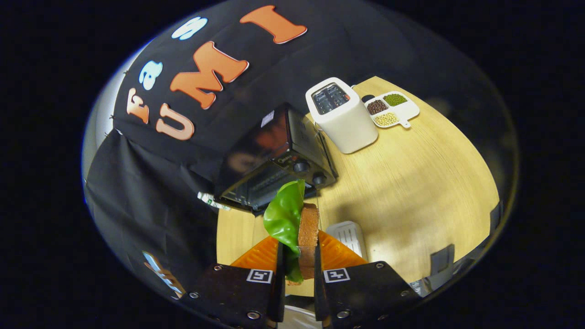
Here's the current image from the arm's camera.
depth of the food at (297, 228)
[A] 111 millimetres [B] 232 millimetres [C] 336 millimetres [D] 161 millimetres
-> [A]
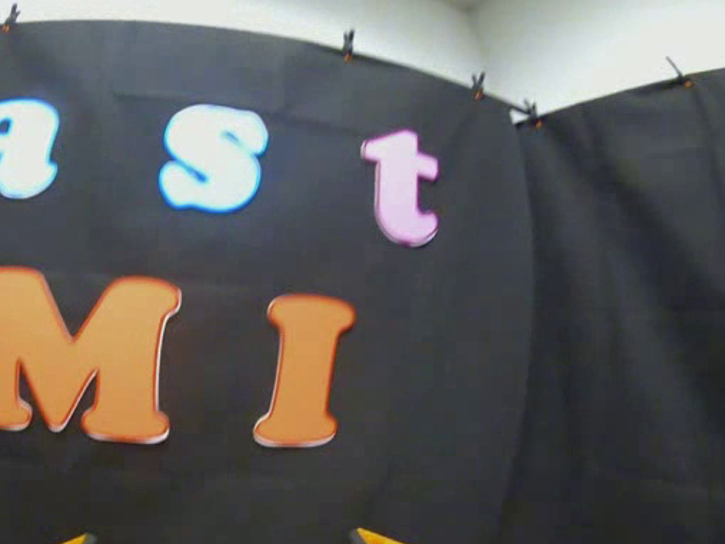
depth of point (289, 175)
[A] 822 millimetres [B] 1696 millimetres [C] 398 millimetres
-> [A]
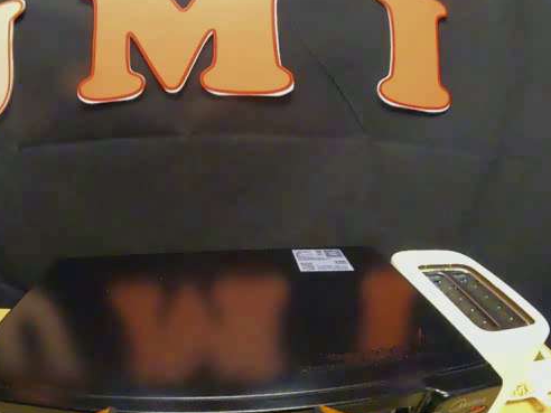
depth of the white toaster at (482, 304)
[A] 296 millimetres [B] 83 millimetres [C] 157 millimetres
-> [A]
